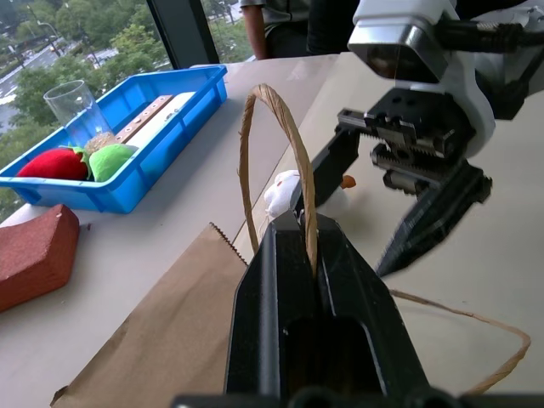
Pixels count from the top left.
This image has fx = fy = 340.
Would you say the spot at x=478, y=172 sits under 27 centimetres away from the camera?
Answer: yep
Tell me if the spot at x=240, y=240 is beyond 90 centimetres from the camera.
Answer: nope
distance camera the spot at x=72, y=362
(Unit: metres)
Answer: 0.290 metres
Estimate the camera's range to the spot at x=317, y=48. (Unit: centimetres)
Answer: 87.1 centimetres
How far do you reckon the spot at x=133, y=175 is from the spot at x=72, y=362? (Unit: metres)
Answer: 0.228 metres
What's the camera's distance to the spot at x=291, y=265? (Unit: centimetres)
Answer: 6.7 centimetres
